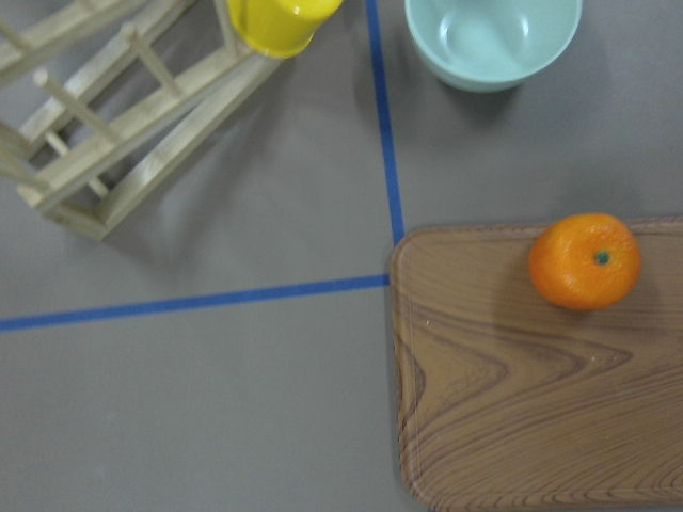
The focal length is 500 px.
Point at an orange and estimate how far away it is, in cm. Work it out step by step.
Location: (584, 260)
Edge pixels: (578, 214), (591, 308)
Size in the image = sqrt((591 - 578)^2 + (308 - 214)^2) = 95 px
Real size ≈ 6.9 cm
Distance = focal length * real size / size in the image = 500 * 6.9 / 95 = 36.3 cm
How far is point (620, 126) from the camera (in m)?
0.422
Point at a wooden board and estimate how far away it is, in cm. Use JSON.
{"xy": [537, 404], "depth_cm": 38.4}
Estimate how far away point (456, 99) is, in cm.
43.4
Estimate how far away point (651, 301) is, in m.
0.392
